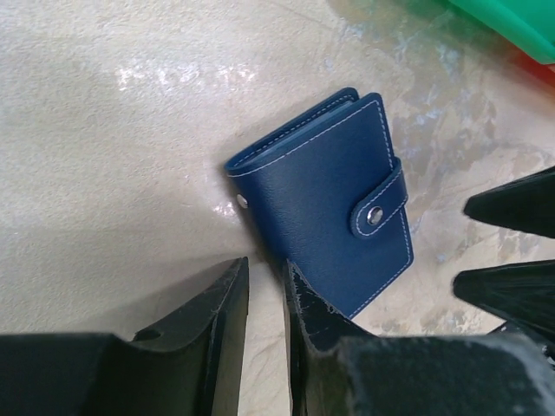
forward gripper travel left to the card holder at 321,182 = 2.3 centimeters.
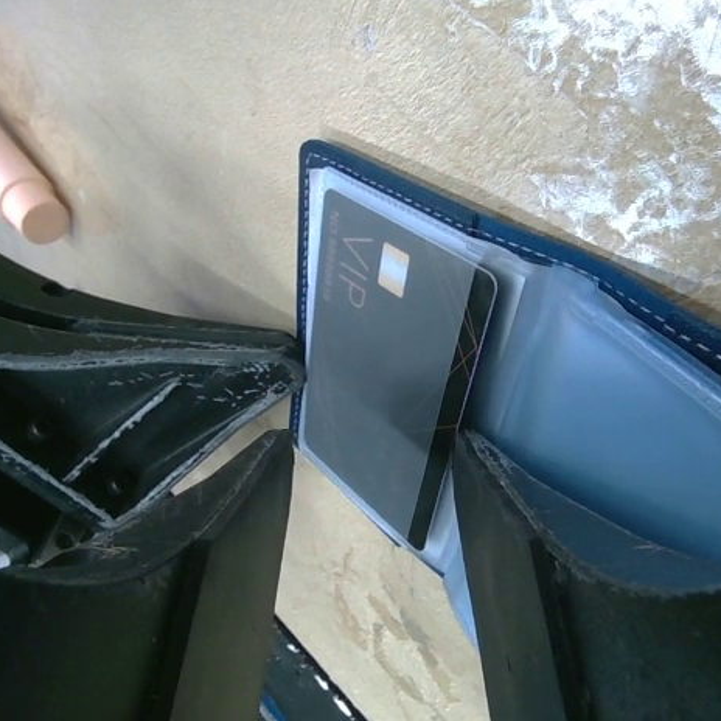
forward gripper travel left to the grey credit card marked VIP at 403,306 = 2.0 centimeters.
